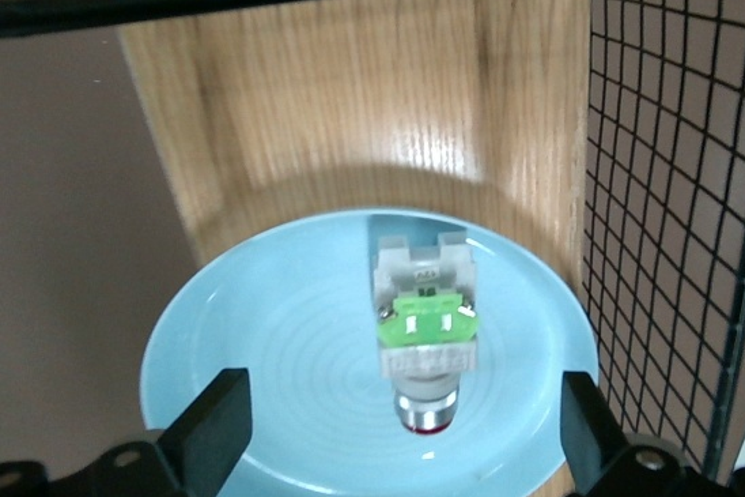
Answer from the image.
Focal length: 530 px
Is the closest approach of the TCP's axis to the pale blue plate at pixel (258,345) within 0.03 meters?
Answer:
No
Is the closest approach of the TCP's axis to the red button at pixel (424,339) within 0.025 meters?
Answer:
Yes
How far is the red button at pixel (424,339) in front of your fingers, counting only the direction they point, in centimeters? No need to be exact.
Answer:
Still 3 centimeters.
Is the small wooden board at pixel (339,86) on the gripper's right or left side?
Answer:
I'd say left.
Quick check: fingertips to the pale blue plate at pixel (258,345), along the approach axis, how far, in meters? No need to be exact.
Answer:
About 0.06 meters.
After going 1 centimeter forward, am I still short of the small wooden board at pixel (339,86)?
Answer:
Yes
